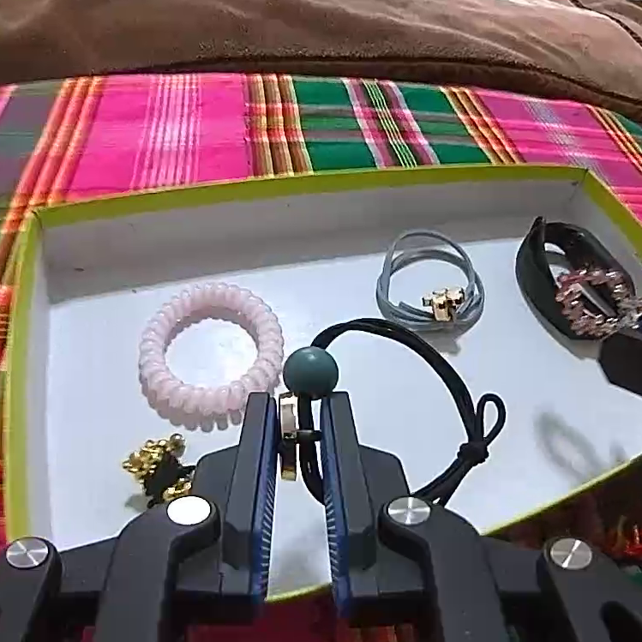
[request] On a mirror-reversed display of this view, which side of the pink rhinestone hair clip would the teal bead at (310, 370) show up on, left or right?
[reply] right
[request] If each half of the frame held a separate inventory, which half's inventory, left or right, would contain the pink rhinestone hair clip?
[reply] right
